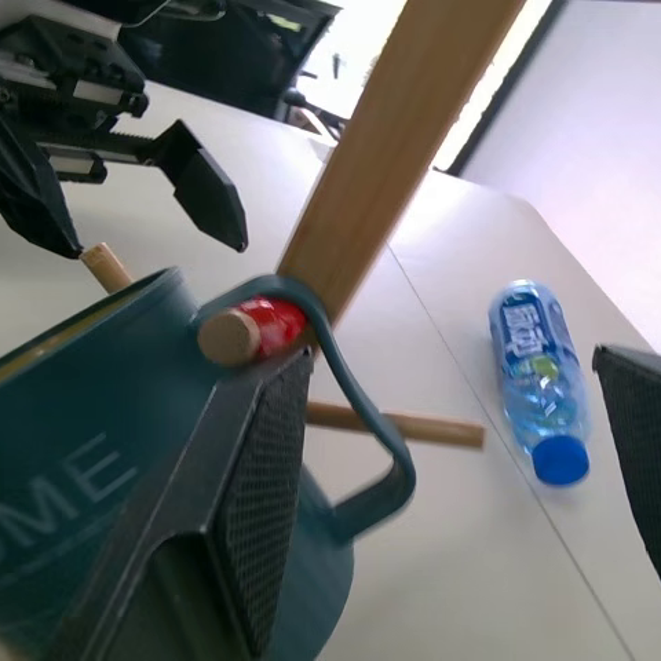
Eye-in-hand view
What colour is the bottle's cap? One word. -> Blue
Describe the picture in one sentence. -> A gripper's dark jaws are near a mug hanging by its handle on a wooden peg rack, with a plastic bottle lying on a pale table and another robot gripper at the upper left.
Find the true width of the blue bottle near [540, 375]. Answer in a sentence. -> To fit around the blue bottle near [540, 375], the fingers should spread 6.4 cm.
